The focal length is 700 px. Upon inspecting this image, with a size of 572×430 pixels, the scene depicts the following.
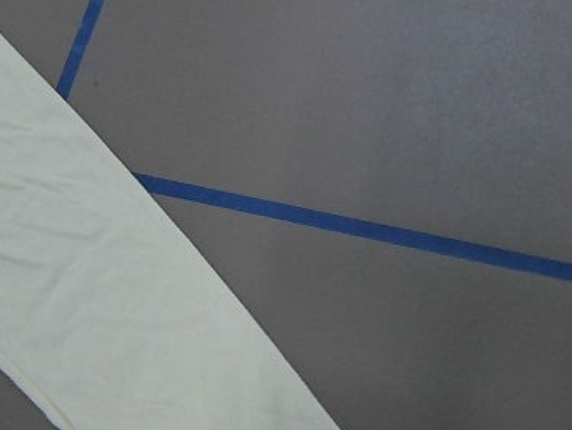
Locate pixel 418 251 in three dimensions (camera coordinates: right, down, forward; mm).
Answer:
(75, 21, 393)

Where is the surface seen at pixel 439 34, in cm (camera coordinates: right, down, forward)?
(9.4, -11.1, 42.7)

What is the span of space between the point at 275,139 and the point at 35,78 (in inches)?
6.48

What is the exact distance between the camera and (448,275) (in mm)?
387

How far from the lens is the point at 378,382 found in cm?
37.8

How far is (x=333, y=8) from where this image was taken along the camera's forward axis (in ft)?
1.46

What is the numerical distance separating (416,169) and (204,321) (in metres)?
0.15

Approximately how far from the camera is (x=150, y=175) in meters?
0.43

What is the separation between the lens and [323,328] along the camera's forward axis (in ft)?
1.28

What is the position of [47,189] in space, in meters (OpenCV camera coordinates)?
(-0.145, -0.016, 0.440)

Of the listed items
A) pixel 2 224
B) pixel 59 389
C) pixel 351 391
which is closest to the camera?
pixel 351 391

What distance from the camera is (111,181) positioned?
1.425 feet

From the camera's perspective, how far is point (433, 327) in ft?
1.25

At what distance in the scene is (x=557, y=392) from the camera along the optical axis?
361 mm

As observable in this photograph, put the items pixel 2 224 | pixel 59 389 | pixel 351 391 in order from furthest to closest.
pixel 2 224 > pixel 59 389 > pixel 351 391

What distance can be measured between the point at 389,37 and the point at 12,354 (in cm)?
29.2

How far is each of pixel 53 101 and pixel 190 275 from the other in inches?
5.87

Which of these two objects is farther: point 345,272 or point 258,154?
point 258,154

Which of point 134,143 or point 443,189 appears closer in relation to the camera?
point 443,189

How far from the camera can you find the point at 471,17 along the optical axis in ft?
1.40

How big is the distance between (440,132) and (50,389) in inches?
10.54

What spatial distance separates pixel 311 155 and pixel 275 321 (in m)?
0.10

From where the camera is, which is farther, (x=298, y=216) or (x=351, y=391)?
(x=298, y=216)
